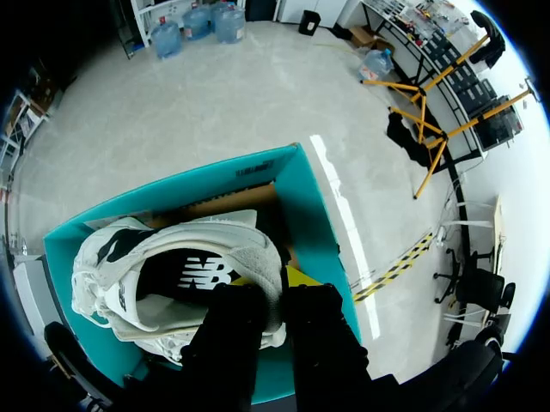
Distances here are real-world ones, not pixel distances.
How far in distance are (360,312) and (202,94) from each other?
207.0cm

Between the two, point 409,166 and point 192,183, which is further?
point 409,166

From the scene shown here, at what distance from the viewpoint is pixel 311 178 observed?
0.170 m

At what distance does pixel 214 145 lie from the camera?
1106 mm

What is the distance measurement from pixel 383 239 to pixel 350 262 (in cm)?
35.7

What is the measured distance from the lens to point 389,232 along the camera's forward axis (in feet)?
4.109

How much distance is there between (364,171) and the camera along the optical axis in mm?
1289

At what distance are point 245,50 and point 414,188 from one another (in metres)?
2.133

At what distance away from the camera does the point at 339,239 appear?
1164 millimetres

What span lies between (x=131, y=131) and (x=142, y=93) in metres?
0.410

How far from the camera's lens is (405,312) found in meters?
1.173

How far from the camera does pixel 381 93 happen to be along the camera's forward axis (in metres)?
1.531

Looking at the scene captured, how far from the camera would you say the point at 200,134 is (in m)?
1.100

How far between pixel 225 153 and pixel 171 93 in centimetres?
77.0

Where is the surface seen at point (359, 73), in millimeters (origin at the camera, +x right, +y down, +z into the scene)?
(916, -1424, 1476)

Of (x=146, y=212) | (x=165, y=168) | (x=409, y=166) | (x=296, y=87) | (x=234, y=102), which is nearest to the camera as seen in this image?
(x=146, y=212)

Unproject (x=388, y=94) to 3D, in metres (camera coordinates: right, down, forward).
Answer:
(1.309, -1.266, 1.562)

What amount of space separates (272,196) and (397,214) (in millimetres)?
1428

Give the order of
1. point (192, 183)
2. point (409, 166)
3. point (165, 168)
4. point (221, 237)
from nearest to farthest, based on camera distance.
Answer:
1. point (221, 237)
2. point (192, 183)
3. point (165, 168)
4. point (409, 166)

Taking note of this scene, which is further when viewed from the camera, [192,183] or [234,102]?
[234,102]

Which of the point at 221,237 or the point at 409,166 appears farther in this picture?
the point at 409,166

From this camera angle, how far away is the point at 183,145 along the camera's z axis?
3.502ft

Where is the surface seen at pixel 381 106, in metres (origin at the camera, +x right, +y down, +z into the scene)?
(1.109, -1.007, 1.486)
